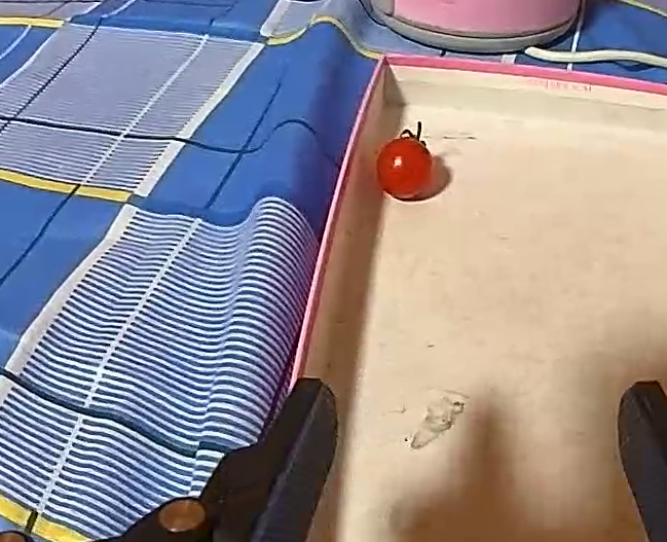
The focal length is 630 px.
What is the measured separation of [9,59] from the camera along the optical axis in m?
0.407

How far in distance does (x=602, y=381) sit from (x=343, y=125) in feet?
0.563

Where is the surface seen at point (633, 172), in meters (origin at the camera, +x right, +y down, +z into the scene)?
(0.147, -0.048, 0.284)

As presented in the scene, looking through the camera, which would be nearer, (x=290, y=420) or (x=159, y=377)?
(x=290, y=420)

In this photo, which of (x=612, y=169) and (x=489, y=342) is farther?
(x=612, y=169)

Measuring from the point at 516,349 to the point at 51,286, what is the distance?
19.5 cm

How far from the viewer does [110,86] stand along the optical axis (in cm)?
36.7

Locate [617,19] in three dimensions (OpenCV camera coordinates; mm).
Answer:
(196, -180, 390)

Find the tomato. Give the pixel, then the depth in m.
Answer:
(406, 168), 0.264 m

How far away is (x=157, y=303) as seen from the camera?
249 millimetres

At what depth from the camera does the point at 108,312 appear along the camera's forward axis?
0.809 ft

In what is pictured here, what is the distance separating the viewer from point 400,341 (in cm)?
22.9

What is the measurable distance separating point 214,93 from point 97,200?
0.100 meters

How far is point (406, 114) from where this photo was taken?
12.62 inches

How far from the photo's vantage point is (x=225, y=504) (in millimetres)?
87

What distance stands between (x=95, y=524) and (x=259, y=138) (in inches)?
8.04

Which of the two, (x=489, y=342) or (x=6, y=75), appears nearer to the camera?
(x=489, y=342)

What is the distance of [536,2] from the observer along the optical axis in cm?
34.0
